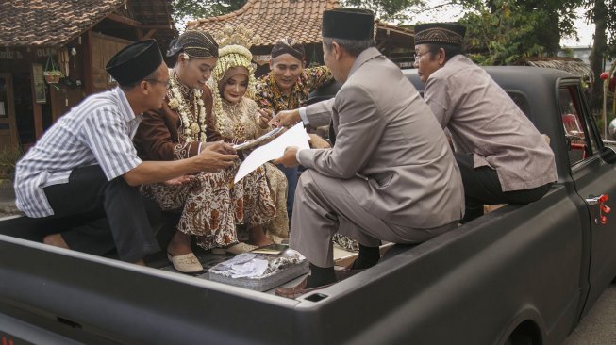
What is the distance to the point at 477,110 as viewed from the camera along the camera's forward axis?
2.72 metres

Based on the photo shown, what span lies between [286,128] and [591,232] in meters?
1.72

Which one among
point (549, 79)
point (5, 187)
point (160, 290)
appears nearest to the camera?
point (160, 290)

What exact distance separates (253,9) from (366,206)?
1383 cm

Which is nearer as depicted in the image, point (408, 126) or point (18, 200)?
point (408, 126)

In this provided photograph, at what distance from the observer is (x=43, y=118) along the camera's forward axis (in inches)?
512

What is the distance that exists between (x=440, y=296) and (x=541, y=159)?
1.25m

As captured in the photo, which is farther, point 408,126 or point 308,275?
point 308,275

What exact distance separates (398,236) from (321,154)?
43 centimetres

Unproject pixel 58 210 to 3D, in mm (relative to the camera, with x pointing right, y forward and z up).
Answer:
(-1084, 2508, -166)

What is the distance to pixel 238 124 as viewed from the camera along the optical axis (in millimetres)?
3641

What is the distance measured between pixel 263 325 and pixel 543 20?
51.0ft

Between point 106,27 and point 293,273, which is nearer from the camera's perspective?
point 293,273

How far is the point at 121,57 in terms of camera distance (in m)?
2.53

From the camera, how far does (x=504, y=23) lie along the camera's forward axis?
13.8 m

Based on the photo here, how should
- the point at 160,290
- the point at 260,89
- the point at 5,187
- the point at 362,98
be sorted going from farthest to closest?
1. the point at 5,187
2. the point at 260,89
3. the point at 362,98
4. the point at 160,290

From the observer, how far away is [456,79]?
2742 mm

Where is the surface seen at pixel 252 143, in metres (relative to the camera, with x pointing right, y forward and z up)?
(-0.26, 2.69, 0.13)

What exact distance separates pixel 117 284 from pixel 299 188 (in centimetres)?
82

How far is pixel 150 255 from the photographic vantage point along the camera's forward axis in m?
2.92

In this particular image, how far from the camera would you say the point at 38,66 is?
11.6 m

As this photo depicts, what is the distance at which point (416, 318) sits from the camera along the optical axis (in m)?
1.57

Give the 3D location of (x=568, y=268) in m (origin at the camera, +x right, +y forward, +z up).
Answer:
(1.17, 2.59, -0.43)
